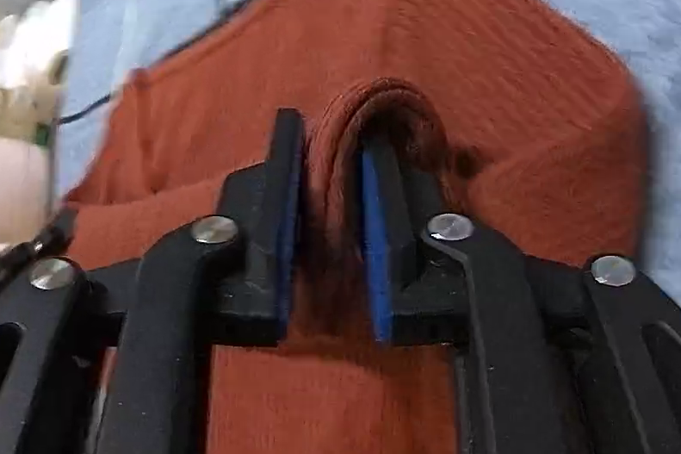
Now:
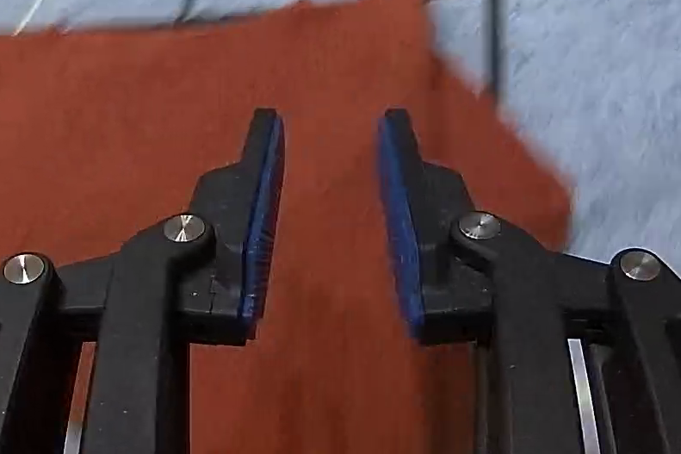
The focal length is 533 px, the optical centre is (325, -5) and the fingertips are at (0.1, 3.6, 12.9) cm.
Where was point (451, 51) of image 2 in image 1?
out of view
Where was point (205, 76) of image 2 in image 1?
[251, 65]
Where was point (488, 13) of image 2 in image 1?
out of view
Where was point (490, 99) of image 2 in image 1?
out of view
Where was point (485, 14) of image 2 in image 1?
out of view
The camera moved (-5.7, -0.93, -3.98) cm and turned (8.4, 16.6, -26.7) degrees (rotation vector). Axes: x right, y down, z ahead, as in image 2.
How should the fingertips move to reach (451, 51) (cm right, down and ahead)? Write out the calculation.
Same point in image 1: out of view, so can't triangulate
Depth ≈ 20.5 cm
Right of the camera ≈ 5.0 cm
Down from the camera ≈ 2.2 cm
Offset = (right, down, depth) - fingertips = (5.0, 2.2, 20.5) - (0.1, 3.6, 12.9) = (4.9, -1.4, 7.6) cm
Between the fingers? no
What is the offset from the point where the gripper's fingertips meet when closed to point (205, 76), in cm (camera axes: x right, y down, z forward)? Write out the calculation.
Same point in image 1: (251, 65)
Lens distortion: small
Without the rotation = (251, 65) rotated by (-8.4, -16.6, 26.7) degrees = (36, 70)
Disparity in x = 36 - 205 = -169 px
Pixels from centre = 36 - 325 = -289 px
Depth = (focal length * move right - pixels from centre * move ahead) / disparity = (533 * (-5.7) - (-289) * (-3.98)) / (-169) = (-3038.1 - 1150.22) / (-169) = -4188.32 / (-169) = 24.8 cm
Right of the camera ≈ -5.7 cm
Down from the camera ≈ 3.9 cm
Offset = (right, down, depth) - fingertips = (-5.7, 3.9, 24.8) - (0.1, 3.6, 12.9) = (-5.8, 0.3, 11.9) cm
Between the fingers? no
